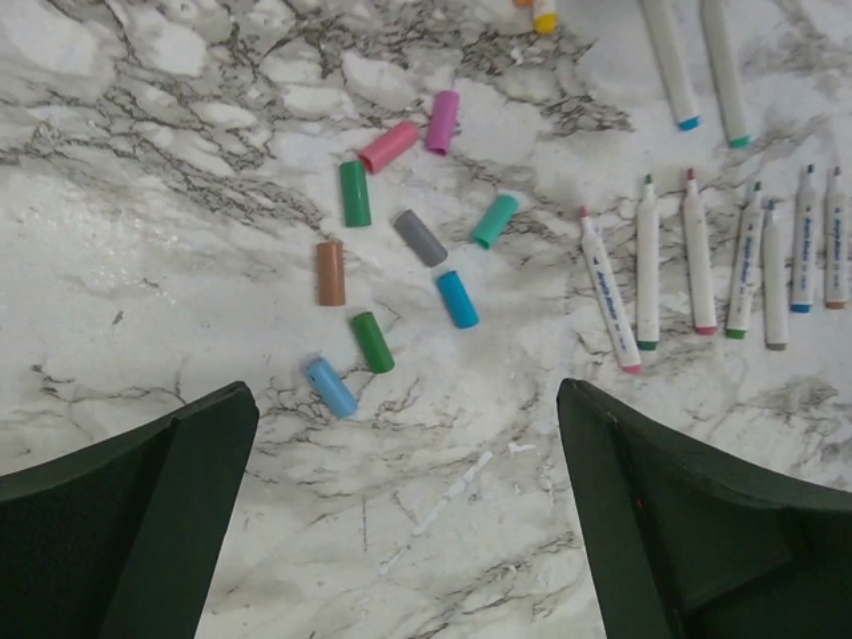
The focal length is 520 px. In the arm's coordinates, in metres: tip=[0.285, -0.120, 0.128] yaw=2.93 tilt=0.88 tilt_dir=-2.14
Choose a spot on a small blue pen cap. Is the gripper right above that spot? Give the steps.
Small blue pen cap: at (333, 392)
Where the gripper would land: (319, 348)
Error right in the picture ~ 0.006 m
Error up in the picture ~ -0.021 m
Picture right, in the arm's axes = (cos(yaw), sin(yaw)) = (cos(2.93), sin(2.93)) = (-0.978, 0.210)
Picture up, in the arm's axes = (-sin(yaw), cos(yaw)) = (-0.210, -0.978)
Move = error right * picture right + error up * picture up = 0.006 * (-0.978, 0.210) + (-0.021) * (-0.210, -0.978) = (-0.001, 0.022) m
New position = tip + move = (0.285, -0.120) + (-0.001, 0.022) = (0.284, -0.098) m
Length of the move = sqrt((-0.001)**2 + 0.022**2) = 0.022 m
Lined up (within 0.02 m)? 0.022 >= 0.02, so no
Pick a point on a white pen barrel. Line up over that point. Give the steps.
White pen barrel: at (726, 69)
Where the gripper would land: (319, 348)
Error right in the picture ~ 0.274 m
Error up in the picture ~ 0.176 m
Picture right, in the arm's axes = (cos(yaw), sin(yaw)) = (cos(2.93), sin(2.93)) = (-0.978, 0.210)
Picture up, in the arm's axes = (-sin(yaw), cos(yaw)) = (-0.210, -0.978)
Move = error right * picture right + error up * picture up = 0.274 * (-0.978, 0.210) + 0.176 * (-0.210, -0.978) = (-0.305, -0.115) m
New position = tip + move = (0.285, -0.120) + (-0.305, -0.115) = (-0.020, -0.235) m
Length of the move = sqrt((-0.305)**2 + (-0.115)**2) = 0.326 m
Lined up before the move (within 0.02 m)? 0.326 >= 0.02, so no
